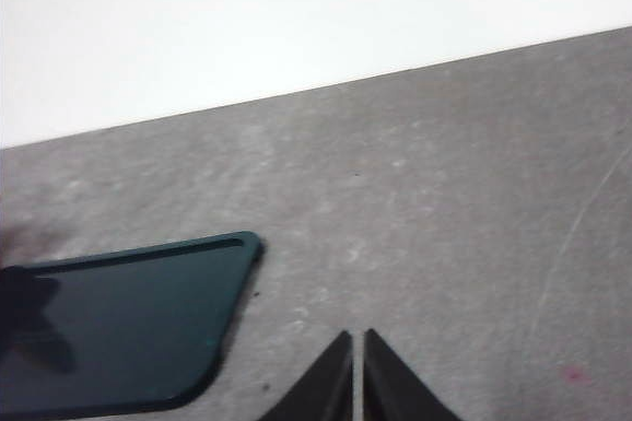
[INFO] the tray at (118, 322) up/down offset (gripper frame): down by 11.5 cm
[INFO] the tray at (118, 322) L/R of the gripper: left
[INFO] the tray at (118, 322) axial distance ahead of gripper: 19.7 cm
